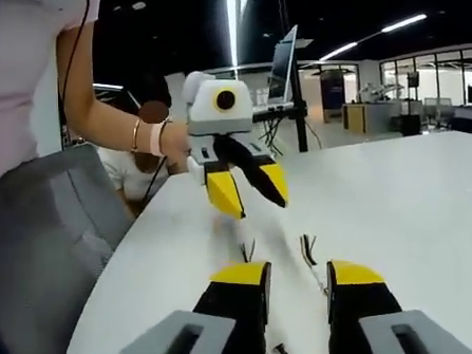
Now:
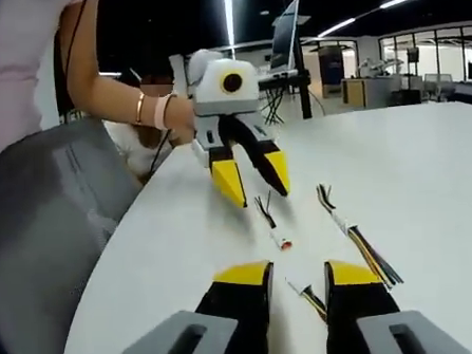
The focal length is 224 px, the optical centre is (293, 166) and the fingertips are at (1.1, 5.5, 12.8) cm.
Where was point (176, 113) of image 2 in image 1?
[172, 139]
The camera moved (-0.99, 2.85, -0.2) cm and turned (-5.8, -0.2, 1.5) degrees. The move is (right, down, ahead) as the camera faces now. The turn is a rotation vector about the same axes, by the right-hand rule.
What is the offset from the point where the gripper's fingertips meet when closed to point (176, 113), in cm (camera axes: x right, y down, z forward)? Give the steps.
Match in image 1: (172, 139)
Lens distortion: too large to triangulate
Depth ~ 27.3 cm
Right of the camera ~ -16.2 cm
Down from the camera ~ -7.3 cm
Offset = (right, down, depth) - fingertips = (-16.2, -7.3, 27.3) - (1.1, 5.5, 12.8) = (-17.3, -12.8, 14.5) cm
Would closing now pinch that exact spot? no
